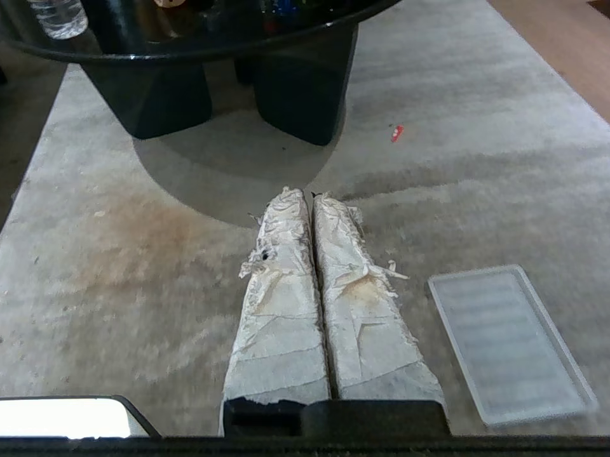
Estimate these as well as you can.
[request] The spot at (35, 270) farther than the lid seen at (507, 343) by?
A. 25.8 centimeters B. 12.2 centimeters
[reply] B
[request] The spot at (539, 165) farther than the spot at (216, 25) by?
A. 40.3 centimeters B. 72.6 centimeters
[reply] A
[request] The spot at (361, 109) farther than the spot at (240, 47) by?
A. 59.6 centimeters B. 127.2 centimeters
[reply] A
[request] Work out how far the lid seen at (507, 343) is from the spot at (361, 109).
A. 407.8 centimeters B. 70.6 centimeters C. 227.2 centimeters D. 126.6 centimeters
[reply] B
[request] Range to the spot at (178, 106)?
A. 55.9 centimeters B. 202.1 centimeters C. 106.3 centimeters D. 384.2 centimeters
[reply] C
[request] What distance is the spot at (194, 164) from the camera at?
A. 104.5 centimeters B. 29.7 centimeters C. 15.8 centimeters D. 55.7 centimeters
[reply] A
